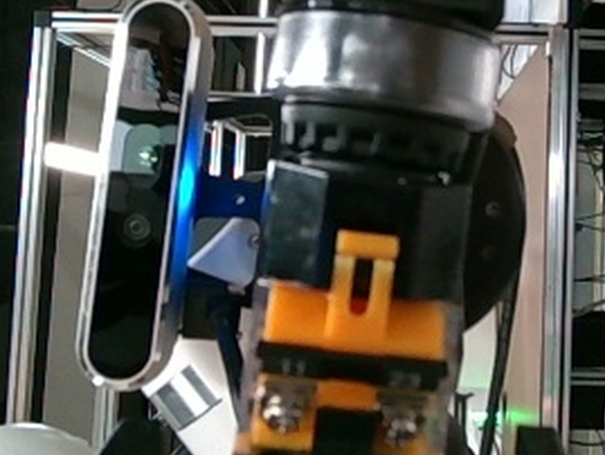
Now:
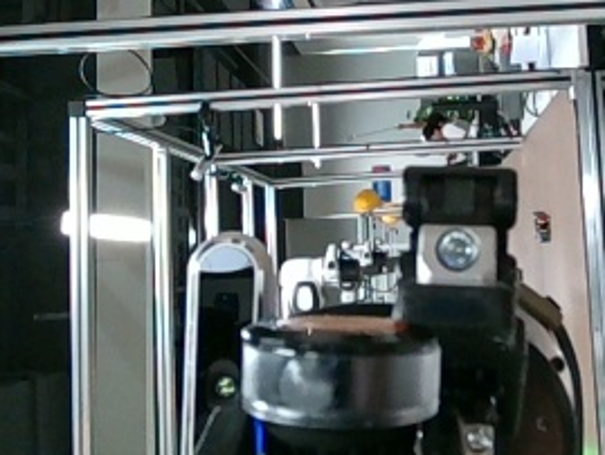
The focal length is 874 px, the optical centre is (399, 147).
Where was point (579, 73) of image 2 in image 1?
[557, 29]
